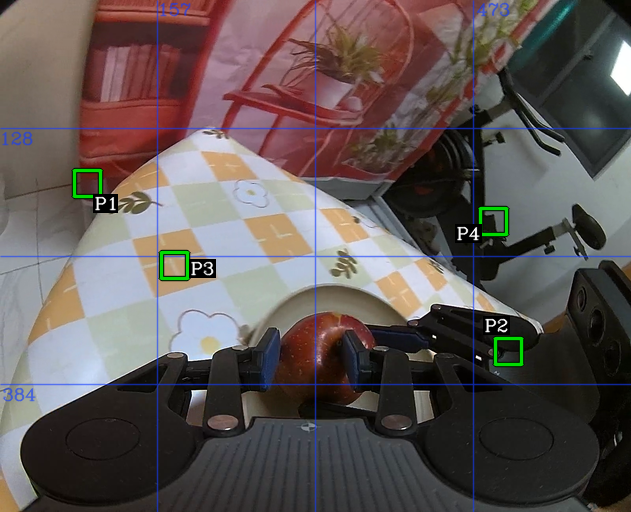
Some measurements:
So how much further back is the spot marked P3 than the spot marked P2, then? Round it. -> 6 cm
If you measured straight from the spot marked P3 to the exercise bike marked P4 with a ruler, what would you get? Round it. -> 117 cm
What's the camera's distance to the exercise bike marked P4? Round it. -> 101 cm
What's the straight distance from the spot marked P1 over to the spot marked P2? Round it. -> 68 cm
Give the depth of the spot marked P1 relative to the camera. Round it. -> 45 cm
